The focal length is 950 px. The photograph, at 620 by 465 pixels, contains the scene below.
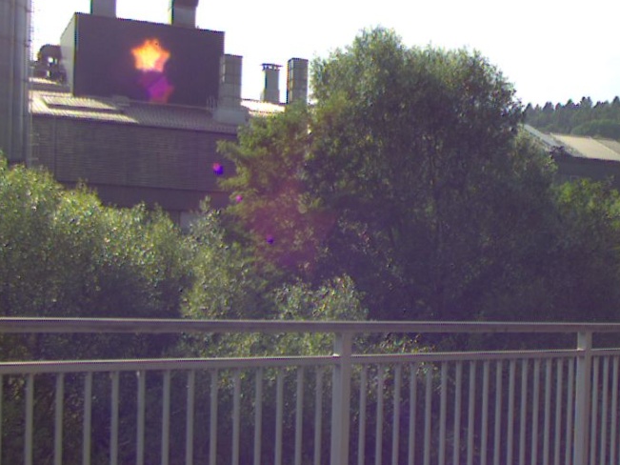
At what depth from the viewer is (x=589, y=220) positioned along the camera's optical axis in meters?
34.2

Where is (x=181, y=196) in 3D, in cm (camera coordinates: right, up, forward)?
(-917, 243, 6811)

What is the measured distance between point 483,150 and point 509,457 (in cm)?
1197

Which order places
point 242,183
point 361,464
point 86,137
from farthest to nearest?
1. point 86,137
2. point 242,183
3. point 361,464

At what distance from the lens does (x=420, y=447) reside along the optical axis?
79.0 ft

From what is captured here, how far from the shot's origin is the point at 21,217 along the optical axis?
79.8ft

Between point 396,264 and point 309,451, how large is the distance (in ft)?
34.7

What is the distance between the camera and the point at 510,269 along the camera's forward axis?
34.9 m

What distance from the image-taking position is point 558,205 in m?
34.3

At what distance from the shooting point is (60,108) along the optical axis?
6925 cm

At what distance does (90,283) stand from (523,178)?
56.3 ft

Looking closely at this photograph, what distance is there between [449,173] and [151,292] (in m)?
12.0

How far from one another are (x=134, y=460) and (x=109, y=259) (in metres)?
5.11

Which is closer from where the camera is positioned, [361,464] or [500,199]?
[361,464]

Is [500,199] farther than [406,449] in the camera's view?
Yes

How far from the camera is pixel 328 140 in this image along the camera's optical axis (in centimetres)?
3403

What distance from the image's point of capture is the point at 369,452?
24318 mm

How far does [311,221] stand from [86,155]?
37169 millimetres

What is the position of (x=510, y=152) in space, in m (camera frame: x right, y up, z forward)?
(7.45, 2.83, 35.21)

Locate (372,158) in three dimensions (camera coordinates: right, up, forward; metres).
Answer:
(2.35, 2.60, 35.16)

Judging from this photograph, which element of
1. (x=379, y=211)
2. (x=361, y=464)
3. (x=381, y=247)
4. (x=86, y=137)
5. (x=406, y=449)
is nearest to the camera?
(x=406, y=449)

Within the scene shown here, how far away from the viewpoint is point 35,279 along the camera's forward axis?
23.3 meters

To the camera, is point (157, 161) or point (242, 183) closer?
point (242, 183)
